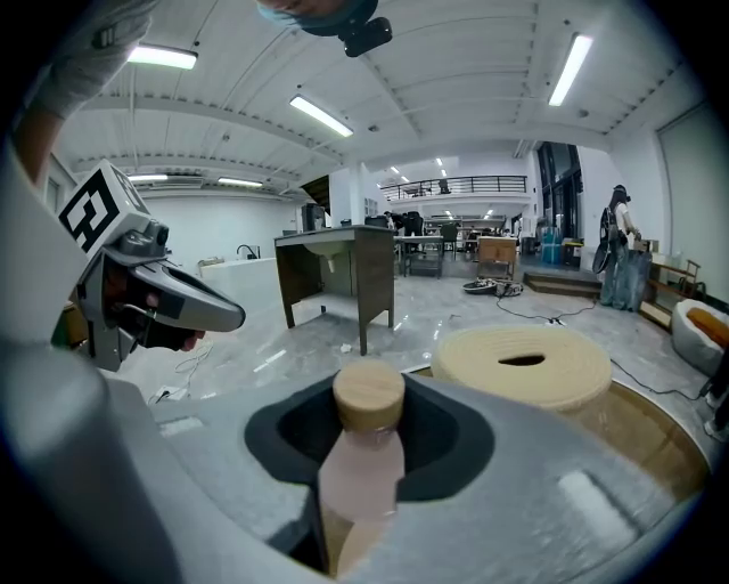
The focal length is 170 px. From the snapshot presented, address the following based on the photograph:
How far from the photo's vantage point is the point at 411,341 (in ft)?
3.863

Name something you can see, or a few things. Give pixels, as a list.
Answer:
- round wooden cap (368, 392)
- small container (366, 456)

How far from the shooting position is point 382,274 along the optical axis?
1.135 meters

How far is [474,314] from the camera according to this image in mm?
1527

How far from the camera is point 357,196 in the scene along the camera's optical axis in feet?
12.100

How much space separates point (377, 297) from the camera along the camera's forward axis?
111.6cm

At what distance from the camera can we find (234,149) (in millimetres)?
2462

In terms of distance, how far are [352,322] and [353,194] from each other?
3.328 meters

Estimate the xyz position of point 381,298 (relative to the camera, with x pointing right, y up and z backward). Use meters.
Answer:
(0.091, -0.065, -1.165)

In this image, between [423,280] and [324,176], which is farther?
[324,176]

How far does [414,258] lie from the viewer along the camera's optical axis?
3623 mm

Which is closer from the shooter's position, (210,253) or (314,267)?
(314,267)

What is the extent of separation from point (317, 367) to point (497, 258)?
3020 millimetres

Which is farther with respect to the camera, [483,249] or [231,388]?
[483,249]

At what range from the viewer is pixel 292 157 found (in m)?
3.413

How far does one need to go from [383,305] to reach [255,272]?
1562 mm

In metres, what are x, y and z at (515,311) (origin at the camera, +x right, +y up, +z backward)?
(1.546, -0.243, -1.470)

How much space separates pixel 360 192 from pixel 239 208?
406.0cm
